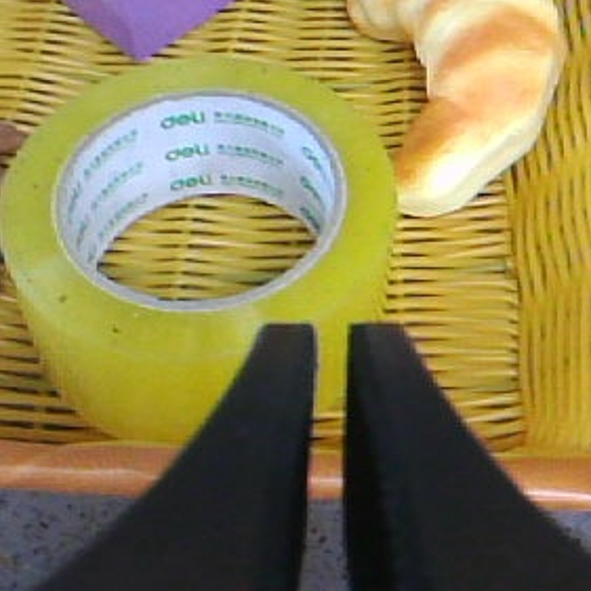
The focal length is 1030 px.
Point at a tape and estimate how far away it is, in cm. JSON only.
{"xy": [160, 135], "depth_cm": 32.2}
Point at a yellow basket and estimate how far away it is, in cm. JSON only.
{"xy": [558, 306], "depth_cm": 30.1}
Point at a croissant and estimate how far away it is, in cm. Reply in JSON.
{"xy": [478, 15], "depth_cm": 33.4}
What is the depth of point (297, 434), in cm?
8.8
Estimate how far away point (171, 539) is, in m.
0.07
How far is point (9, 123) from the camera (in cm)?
35.3
